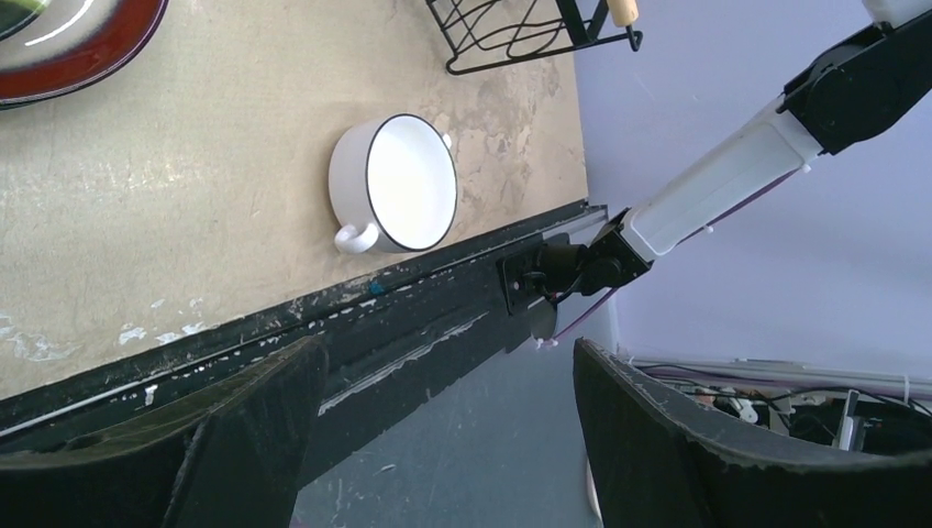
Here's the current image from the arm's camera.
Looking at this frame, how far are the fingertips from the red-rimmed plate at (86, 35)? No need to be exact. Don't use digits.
twenty-three centimetres

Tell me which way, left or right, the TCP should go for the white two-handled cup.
left

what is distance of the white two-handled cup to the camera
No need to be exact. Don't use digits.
forty centimetres

